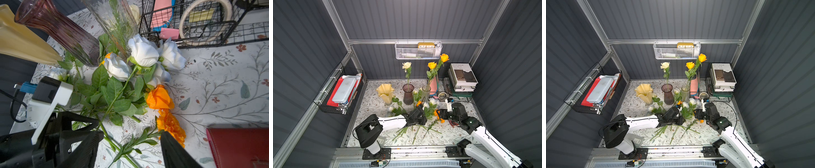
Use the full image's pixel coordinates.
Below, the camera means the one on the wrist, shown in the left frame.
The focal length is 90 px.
what's the forward distance to the red wallet at (238,147) from the fingertips along the gripper's axis

35 mm

is the marigold at (170,126) on the gripper's right side

yep

The marigold at (170,126): still ahead of the fingertips after they advance 100 mm in the direction they face?

nope

camera view, up or down, to get the fingers pointed at the red wallet at (238,147)

down

